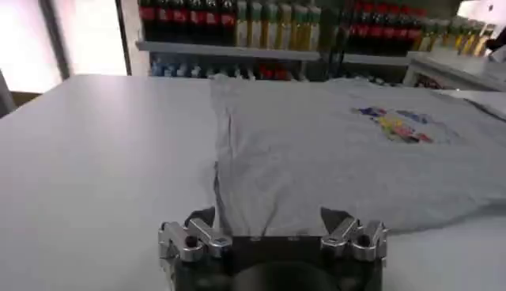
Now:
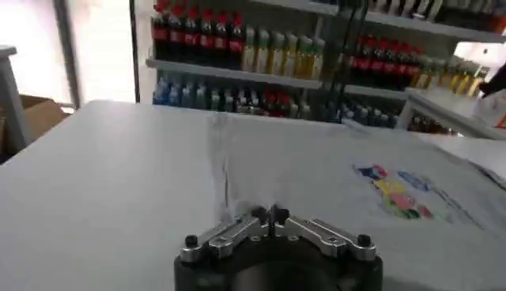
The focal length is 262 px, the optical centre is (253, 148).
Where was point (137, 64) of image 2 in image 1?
[128, 49]
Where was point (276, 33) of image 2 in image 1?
[269, 4]
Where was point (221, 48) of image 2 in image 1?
[213, 24]
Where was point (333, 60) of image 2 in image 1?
[330, 31]
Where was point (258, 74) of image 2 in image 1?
[254, 49]
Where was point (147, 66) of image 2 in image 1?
[138, 49]
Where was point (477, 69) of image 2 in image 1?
[483, 28]
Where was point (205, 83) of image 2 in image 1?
[199, 64]
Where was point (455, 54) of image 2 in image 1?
[459, 13]
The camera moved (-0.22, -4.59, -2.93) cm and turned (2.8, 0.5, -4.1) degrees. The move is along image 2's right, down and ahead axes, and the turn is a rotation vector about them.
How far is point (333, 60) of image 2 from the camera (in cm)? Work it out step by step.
In image 1: (330, 31)
Lens distortion: small
Corrected for the turn = (330, 31) rotated by (-2.8, -0.5, 4.1) degrees = (334, 52)
Shift in y = 52 − 60 = -8 px, too small to triangulate
Depth by eye ≈ 128.7 cm
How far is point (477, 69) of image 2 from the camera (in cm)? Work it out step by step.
In image 1: (483, 28)
Lens distortion: small
Corrected for the turn = (483, 28) rotated by (-2.8, -0.5, 4.1) degrees = (482, 60)
Shift in y = 60 − 69 = -9 px, too small to triangulate
Depth by eye ≈ 146.4 cm
